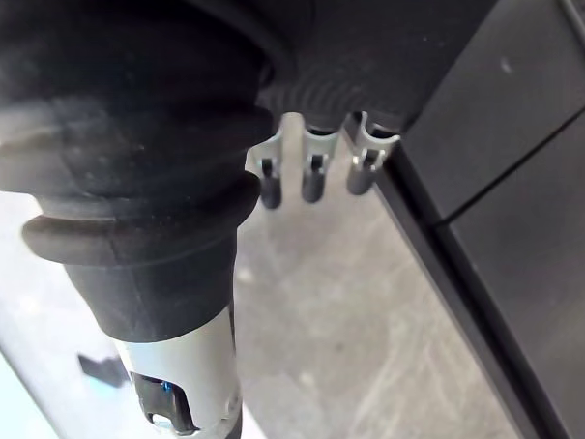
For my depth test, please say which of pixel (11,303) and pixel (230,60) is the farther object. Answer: Pixel (11,303).
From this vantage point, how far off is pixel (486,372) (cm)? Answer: 22.0 cm.
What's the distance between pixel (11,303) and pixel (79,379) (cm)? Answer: 18.0 cm.
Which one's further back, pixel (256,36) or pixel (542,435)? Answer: Pixel (542,435).
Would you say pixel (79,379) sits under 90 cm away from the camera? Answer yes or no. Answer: Yes.
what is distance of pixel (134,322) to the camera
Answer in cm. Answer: 6.0 cm.
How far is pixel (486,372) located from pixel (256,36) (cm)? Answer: 27.3 cm.
